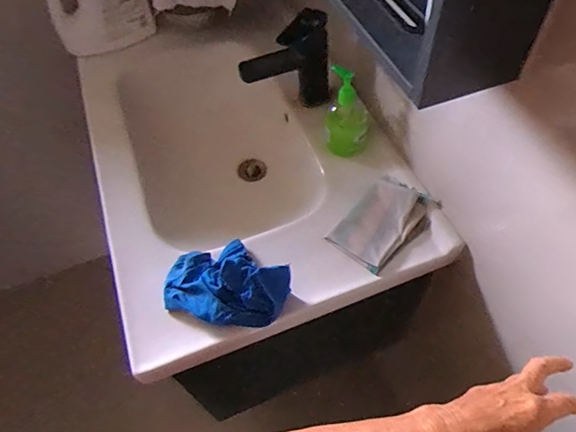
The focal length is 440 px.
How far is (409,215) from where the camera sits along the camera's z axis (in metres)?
0.657

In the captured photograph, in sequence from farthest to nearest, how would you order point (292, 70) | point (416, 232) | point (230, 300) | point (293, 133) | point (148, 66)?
point (148, 66) → point (293, 133) → point (292, 70) → point (416, 232) → point (230, 300)

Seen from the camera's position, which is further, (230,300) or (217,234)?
(217,234)

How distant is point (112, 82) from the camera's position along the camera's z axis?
96.6 cm

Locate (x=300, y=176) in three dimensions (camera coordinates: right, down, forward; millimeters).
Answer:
(28, -84, 925)

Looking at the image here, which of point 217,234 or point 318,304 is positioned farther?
point 217,234

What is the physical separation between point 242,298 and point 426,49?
0.369 m

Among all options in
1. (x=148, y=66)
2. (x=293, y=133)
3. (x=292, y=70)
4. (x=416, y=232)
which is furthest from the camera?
(x=148, y=66)

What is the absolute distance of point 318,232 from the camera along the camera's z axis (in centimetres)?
67.7

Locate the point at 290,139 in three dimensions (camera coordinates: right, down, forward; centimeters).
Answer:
(0.6, -15.5, 89.7)

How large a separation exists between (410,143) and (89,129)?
2.008 ft

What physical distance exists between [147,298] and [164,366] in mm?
337

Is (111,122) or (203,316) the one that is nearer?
(203,316)

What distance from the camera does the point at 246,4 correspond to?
36.95 inches

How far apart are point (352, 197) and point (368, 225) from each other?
0.061 meters

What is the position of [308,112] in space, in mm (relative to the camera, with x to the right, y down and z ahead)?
(42, -203, 863)

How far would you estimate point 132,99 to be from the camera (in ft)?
3.252

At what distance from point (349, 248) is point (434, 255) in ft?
0.416

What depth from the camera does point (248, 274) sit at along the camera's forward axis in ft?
1.878

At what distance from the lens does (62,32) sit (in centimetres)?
94.0

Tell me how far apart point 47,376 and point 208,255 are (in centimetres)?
30.1

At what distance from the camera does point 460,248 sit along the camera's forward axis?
623 millimetres

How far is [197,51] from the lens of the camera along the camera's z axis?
102.5 cm
